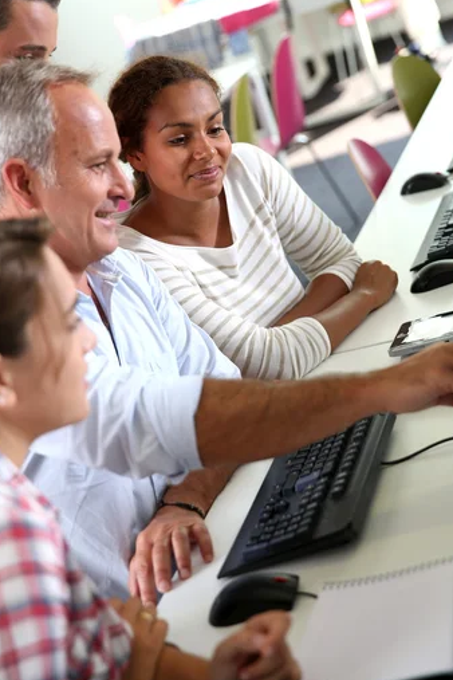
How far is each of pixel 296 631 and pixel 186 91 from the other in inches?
53.8

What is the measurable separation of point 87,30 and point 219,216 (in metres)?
7.34

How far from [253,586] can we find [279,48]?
14.3 feet

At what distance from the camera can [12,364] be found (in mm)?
1011

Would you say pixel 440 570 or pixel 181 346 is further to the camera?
pixel 181 346

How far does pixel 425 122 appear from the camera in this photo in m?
3.34

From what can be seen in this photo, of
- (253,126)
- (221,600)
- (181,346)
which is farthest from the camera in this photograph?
(253,126)

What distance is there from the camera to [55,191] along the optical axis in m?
1.60

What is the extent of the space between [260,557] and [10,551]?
48cm

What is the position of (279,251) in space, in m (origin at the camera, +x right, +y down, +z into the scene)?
(0.12, -0.20, 2.40)

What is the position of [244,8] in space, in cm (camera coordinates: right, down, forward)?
(12, -221, 707)

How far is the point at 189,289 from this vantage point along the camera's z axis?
210 cm

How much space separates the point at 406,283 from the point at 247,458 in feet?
3.16

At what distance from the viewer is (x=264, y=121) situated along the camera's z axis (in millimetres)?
5462

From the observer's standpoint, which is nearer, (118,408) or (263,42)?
(118,408)

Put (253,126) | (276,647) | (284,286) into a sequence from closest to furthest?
(276,647) < (284,286) < (253,126)

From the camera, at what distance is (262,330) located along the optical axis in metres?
2.06

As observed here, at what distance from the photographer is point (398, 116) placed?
267 inches

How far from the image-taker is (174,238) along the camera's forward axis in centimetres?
224

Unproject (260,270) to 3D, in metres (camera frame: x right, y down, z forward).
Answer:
(0.07, -0.15, 2.33)

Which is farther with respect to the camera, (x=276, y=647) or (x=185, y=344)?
(x=185, y=344)

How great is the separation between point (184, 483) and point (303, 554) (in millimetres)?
394

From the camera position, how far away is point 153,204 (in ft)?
7.56
